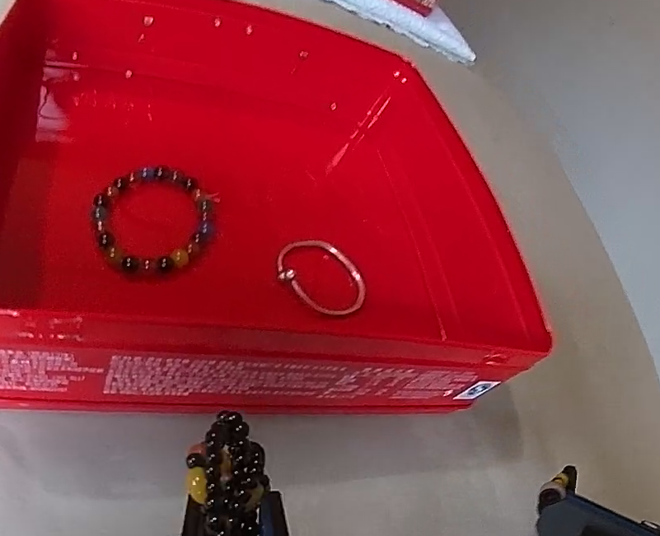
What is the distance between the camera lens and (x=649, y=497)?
12.97 inches

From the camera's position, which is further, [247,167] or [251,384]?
[247,167]

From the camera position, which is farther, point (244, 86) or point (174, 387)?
point (244, 86)

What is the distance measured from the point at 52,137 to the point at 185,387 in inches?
6.38

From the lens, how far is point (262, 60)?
312 mm

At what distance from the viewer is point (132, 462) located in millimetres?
159

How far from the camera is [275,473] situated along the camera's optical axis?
185mm

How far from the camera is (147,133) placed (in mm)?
263

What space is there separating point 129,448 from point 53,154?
155mm

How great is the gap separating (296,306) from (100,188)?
11.0cm

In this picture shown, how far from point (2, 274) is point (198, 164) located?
4.88 inches

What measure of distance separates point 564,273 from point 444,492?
0.283 meters

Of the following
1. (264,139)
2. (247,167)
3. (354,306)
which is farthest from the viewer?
(264,139)

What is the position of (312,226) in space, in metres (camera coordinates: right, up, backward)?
(-0.009, 0.023, -0.279)

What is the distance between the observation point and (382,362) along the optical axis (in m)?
0.175

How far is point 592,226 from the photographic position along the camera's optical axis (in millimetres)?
563

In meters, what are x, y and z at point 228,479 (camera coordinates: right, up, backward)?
(-0.023, -0.049, -0.108)

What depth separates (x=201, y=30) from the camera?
0.282 m

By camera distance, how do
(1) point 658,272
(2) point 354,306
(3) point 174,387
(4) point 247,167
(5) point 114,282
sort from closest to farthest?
1. (3) point 174,387
2. (5) point 114,282
3. (2) point 354,306
4. (4) point 247,167
5. (1) point 658,272

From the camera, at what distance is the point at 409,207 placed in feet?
1.074

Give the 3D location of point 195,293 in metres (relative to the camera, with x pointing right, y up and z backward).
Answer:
(-0.058, -0.011, -0.216)

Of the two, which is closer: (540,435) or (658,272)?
(540,435)

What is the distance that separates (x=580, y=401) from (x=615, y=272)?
26.1 centimetres
